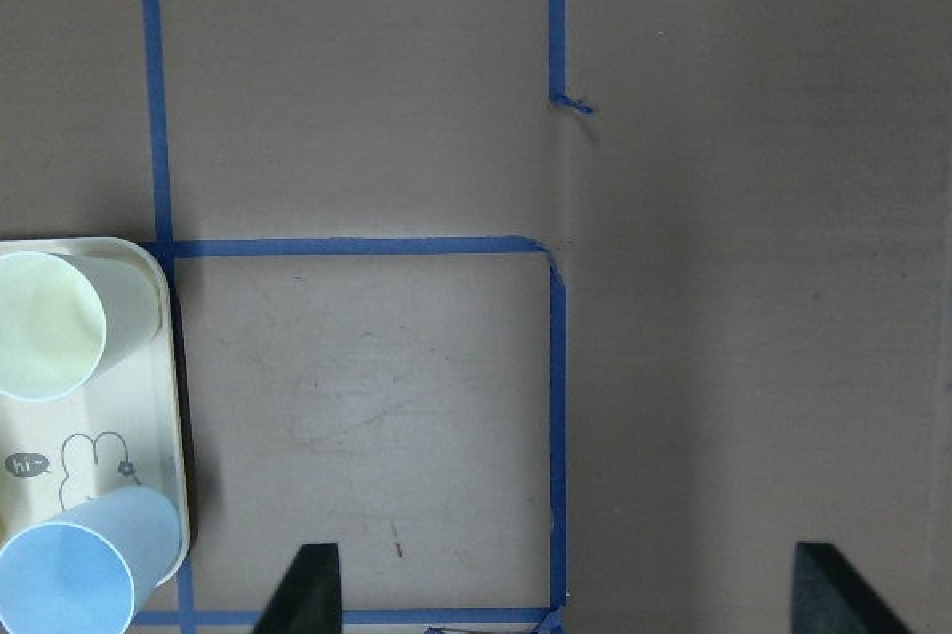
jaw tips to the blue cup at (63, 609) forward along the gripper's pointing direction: 0.25 metres
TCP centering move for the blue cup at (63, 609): left 0.27 metres, down 0.15 metres
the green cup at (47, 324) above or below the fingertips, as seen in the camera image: above
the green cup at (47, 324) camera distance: 0.46 metres
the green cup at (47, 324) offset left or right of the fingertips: left 0.30 metres
